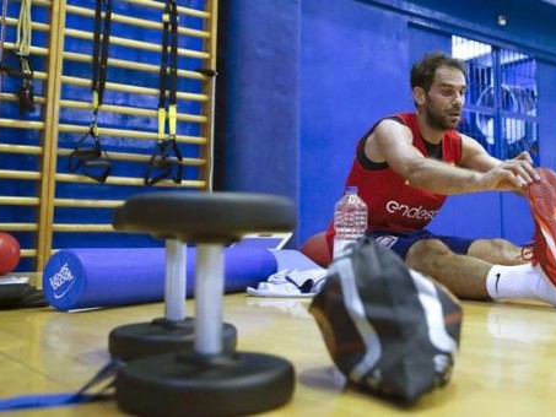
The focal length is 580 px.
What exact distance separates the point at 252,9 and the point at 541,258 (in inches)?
102

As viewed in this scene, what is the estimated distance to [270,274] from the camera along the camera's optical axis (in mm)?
2429

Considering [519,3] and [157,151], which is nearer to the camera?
[157,151]

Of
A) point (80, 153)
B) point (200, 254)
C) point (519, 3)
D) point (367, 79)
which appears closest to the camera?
point (200, 254)

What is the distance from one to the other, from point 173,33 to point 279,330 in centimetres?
263

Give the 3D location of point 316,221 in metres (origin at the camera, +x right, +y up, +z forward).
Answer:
(0.26, -0.09, 3.92)

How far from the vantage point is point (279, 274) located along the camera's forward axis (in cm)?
239

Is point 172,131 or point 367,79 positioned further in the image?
point 367,79

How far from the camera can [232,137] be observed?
3.57 meters

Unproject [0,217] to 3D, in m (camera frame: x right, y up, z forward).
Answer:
(-1.47, -0.05, 3.19)

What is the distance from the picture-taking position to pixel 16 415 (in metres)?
0.70

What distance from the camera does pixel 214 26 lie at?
12.0 feet

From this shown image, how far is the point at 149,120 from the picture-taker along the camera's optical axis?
3583 millimetres

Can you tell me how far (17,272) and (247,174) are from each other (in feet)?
4.37

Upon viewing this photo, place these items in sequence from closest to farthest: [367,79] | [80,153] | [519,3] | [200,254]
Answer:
[200,254] → [80,153] → [367,79] → [519,3]

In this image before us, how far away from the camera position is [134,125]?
3540 millimetres

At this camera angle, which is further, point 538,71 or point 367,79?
point 538,71

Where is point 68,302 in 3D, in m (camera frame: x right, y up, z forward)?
(-0.60, -0.27, 1.72)

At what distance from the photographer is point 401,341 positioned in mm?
707

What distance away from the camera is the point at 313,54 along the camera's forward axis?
4.02m

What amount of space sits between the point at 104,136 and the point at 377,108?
6.43ft

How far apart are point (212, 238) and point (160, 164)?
9.52 ft

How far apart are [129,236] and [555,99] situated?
4427 millimetres
